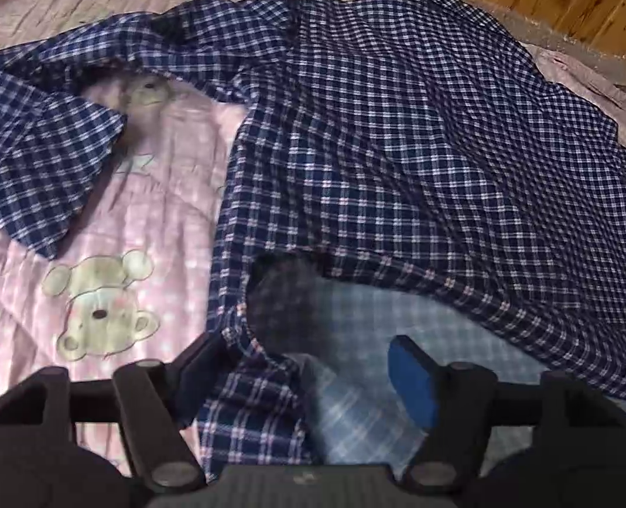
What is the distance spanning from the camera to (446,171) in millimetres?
302

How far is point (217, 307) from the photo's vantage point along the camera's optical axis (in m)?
0.202

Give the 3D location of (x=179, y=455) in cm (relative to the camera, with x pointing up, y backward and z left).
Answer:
(-3.3, -6.4, 2.2)

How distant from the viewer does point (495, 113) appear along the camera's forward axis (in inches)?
15.21

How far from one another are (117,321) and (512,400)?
17.5 cm

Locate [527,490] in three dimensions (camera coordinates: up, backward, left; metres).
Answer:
(-0.035, -0.053, -0.032)

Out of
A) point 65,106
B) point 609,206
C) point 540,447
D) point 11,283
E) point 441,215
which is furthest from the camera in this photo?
point 609,206

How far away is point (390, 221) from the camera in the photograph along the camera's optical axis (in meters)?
0.259

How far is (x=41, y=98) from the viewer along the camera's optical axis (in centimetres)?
23.2

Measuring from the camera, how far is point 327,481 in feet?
0.194

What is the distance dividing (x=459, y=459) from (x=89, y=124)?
25.9 cm

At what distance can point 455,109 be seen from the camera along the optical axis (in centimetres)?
36.4

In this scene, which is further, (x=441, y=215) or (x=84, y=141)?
(x=441, y=215)

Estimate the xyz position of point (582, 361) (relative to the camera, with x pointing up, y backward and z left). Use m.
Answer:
(-0.069, -0.236, -0.173)

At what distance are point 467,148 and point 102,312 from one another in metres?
0.288

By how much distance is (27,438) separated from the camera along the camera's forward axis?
0.197 ft

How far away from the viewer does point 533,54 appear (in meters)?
0.534

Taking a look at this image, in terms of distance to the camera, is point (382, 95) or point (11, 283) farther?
point (382, 95)

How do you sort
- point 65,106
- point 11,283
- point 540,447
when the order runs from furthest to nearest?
point 65,106, point 11,283, point 540,447

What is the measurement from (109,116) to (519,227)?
0.284 meters

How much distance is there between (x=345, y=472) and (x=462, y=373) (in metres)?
0.045

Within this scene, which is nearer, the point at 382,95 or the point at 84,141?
the point at 84,141

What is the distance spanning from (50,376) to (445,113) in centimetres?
34.0
